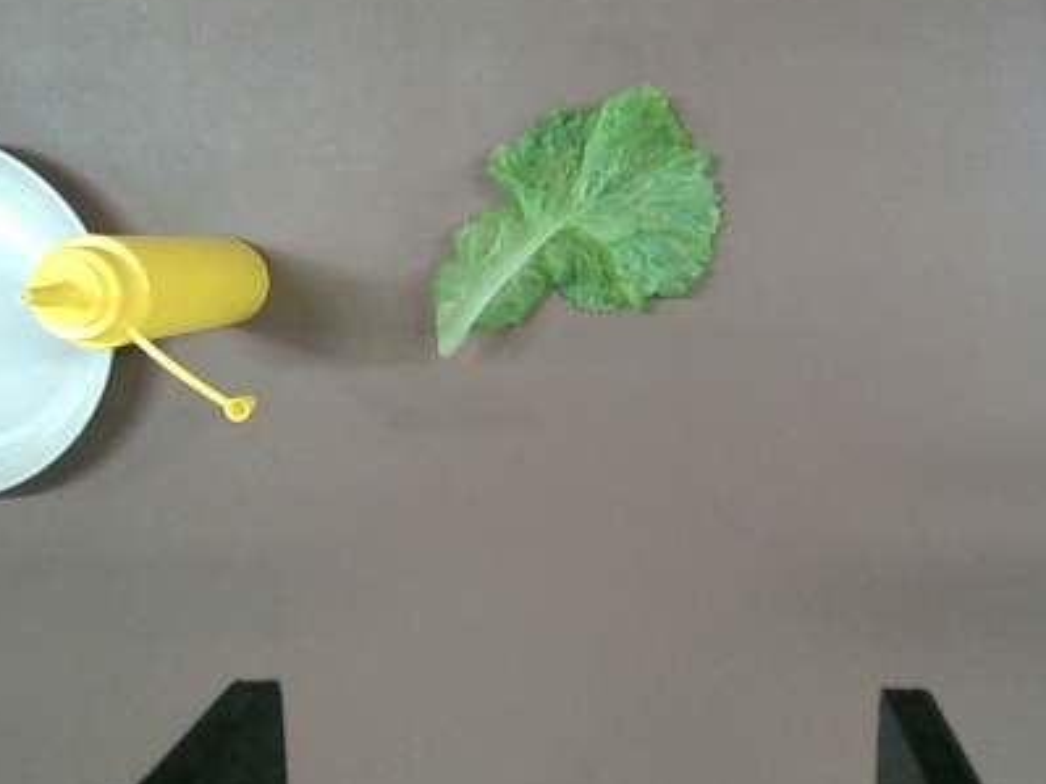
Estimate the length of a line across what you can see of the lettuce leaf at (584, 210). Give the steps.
Actual size ≈ 14.0 cm
Edge pixels: (454, 242), (711, 180)
Size in pixels = √((711 - 454)² + (242 - 180)²) = 264 px
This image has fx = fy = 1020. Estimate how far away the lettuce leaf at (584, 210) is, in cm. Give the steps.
Distance from the camera = focal length × actual size / size in pixels = 1020 × 14.0 / 264 = 54.1 cm
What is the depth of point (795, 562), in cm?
57.2
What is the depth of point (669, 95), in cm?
54.5
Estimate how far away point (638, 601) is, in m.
0.576
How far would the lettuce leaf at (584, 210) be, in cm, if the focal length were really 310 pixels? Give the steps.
Distance from the camera = focal length × actual size / size in pixels = 310 × 14.0 / 264 = 16.4 cm
